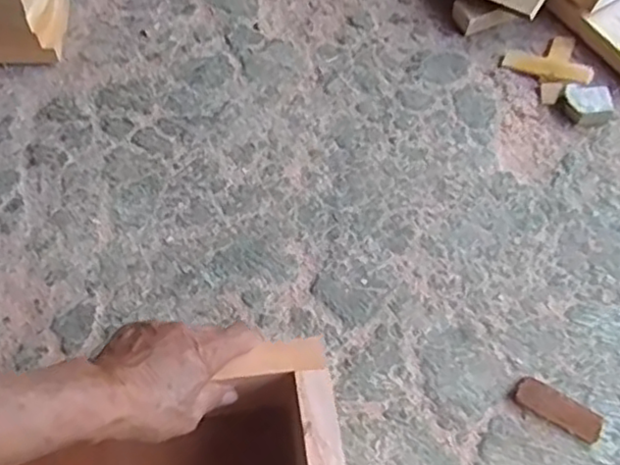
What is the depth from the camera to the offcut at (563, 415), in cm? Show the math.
Edge pixels: (514, 385), (601, 433)
Physical size parallel to the image plane ~ 10.1 cm
Size in pixels = sqrt((601 - 514)**2 + (433 - 385)**2) = 99 px
Focal length ~ 680 px
Depth = focal length * physical size / size in pixels = 680 * 10.1 / 99 = 69.4 cm
